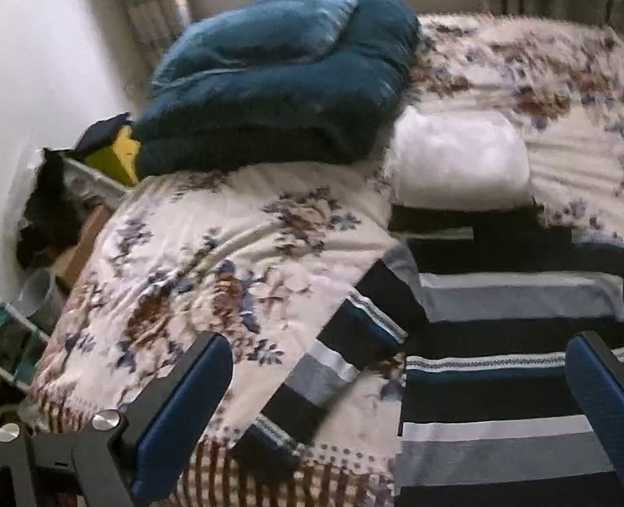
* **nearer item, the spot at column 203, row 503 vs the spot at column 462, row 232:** the spot at column 203, row 503
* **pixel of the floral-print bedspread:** column 236, row 256
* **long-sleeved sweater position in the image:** column 507, row 402
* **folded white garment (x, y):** column 461, row 160
